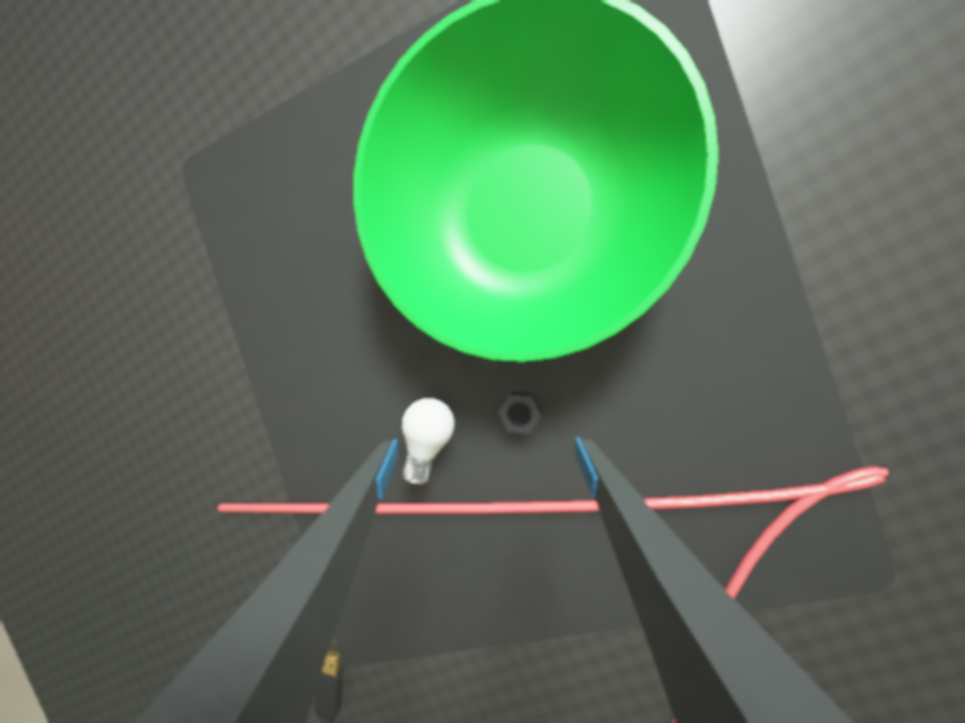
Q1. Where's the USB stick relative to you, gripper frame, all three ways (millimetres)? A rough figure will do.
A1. left 97 mm, down 199 mm and forward 49 mm

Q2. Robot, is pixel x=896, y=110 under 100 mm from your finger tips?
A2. no

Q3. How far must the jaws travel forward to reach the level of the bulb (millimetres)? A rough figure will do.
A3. 56 mm

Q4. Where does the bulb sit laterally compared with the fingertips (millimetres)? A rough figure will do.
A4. left 30 mm

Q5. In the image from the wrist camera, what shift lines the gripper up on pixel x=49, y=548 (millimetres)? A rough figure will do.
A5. left 336 mm and down 162 mm

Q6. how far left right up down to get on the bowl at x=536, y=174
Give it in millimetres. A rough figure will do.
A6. right 25 mm and up 97 mm

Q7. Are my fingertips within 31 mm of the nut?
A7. no

